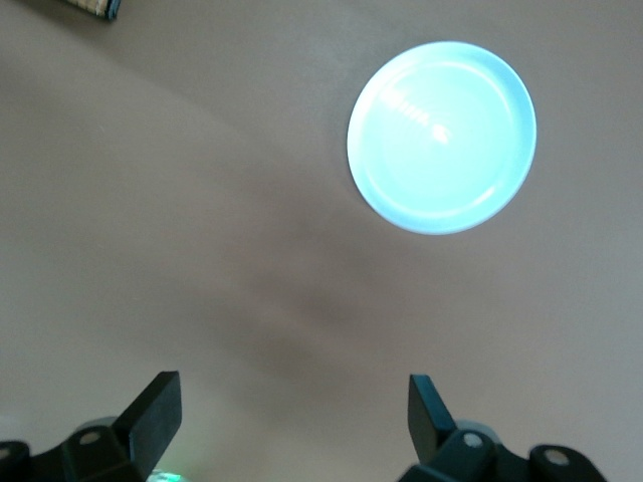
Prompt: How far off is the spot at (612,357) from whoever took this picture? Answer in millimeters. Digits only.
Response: 454

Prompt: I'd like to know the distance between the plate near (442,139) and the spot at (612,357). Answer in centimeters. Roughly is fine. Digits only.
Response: 33

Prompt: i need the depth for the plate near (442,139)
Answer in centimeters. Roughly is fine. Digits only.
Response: 40

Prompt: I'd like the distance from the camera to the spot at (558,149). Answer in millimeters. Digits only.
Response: 398

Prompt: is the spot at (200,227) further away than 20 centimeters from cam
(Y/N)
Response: Y

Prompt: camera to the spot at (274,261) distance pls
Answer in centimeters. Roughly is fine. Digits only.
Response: 46

